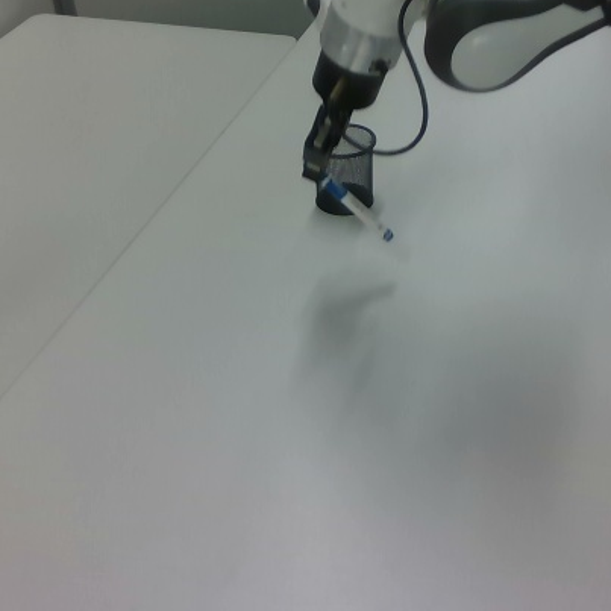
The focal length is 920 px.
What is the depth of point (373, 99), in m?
0.99
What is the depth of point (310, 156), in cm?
103.8
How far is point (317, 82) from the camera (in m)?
0.98
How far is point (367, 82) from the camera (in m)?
0.96
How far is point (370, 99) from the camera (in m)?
0.98
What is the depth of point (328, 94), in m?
0.98
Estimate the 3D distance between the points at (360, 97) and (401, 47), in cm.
7.0
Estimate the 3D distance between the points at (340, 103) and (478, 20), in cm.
21.1
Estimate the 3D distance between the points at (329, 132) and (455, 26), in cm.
23.5
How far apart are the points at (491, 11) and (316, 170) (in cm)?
32.5
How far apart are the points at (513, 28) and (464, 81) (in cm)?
6.4
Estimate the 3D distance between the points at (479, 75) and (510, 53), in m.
0.03
